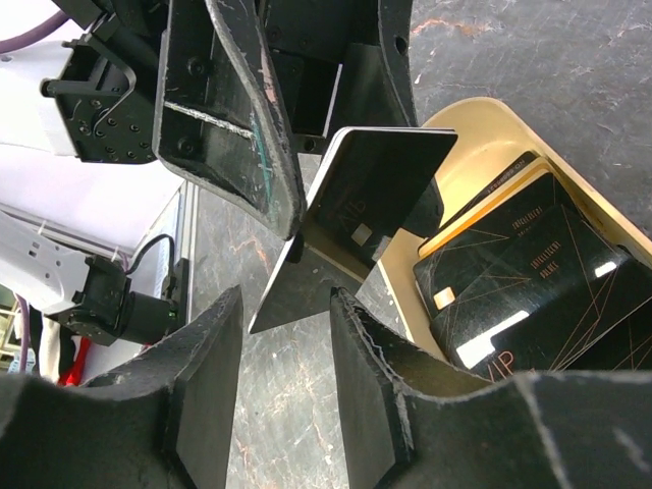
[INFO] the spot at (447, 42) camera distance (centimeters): 34.9
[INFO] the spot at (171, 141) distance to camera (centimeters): 16.9
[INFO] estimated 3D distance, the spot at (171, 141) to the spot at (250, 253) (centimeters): 31.8
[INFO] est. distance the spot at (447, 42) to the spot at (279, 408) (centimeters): 31.4
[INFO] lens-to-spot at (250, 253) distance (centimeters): 48.2
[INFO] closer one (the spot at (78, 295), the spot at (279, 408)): spot at (279, 408)
